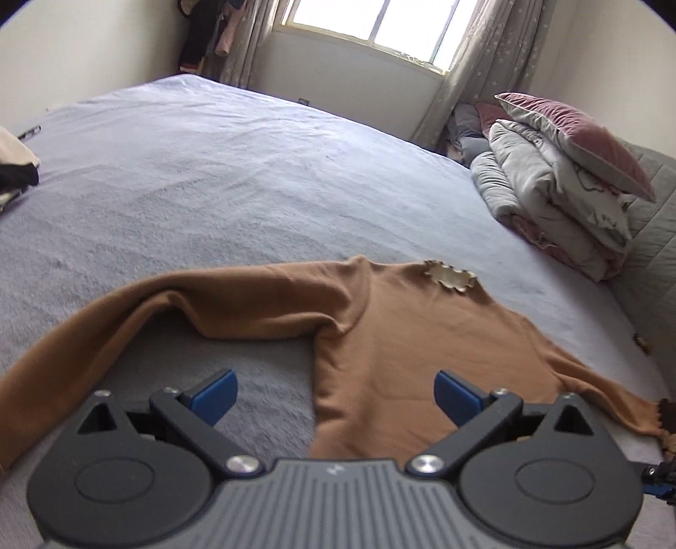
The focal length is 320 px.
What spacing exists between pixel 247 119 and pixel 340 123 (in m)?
0.457

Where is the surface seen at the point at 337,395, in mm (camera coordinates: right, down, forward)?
(2, 74, 229)

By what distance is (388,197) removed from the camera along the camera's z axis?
628 millimetres

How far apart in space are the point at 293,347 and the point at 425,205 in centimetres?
54.1

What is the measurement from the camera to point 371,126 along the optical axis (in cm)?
215.6

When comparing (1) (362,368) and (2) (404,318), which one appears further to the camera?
(2) (404,318)

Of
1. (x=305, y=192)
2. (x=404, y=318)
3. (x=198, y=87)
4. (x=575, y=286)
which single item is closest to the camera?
(x=404, y=318)

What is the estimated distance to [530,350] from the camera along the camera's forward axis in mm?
365

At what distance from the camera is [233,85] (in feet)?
6.001

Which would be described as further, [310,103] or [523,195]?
[310,103]

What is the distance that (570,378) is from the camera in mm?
328

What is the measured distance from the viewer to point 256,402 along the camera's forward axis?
21.5cm

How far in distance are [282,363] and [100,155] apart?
0.522 m

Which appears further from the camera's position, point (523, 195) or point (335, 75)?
point (335, 75)

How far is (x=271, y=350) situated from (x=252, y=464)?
0.646ft

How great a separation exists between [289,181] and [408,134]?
2052 millimetres

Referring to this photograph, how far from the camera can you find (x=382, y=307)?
1.110 feet

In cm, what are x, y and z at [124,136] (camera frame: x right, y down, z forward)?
(-45.0, -34.2, 49.7)

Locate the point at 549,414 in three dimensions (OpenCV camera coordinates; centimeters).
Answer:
(6.3, 3.5, 7.2)

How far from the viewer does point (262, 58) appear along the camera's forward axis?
1846 mm

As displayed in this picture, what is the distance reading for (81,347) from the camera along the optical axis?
16.2 centimetres

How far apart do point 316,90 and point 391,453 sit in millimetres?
2464

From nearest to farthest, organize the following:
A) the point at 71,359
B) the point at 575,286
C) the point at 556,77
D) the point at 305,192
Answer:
the point at 71,359
the point at 305,192
the point at 575,286
the point at 556,77
